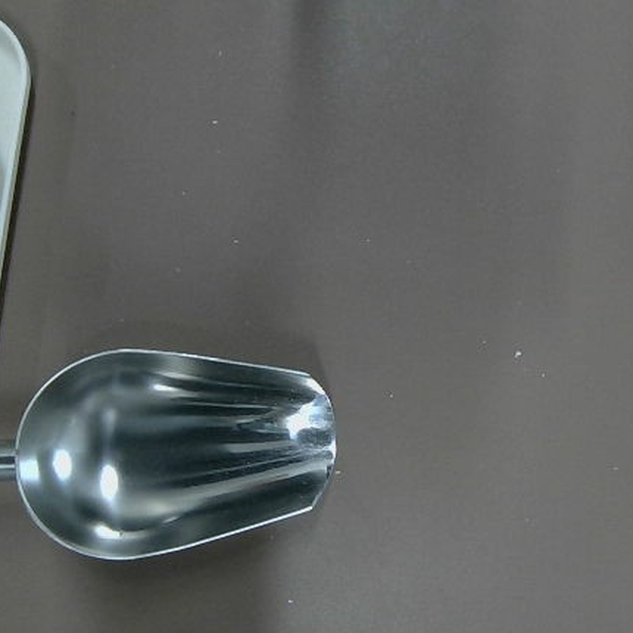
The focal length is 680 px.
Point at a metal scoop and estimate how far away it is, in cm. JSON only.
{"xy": [146, 452], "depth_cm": 33.6}
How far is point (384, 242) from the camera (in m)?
0.36
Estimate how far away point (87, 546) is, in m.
0.31
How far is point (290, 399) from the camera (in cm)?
34.8
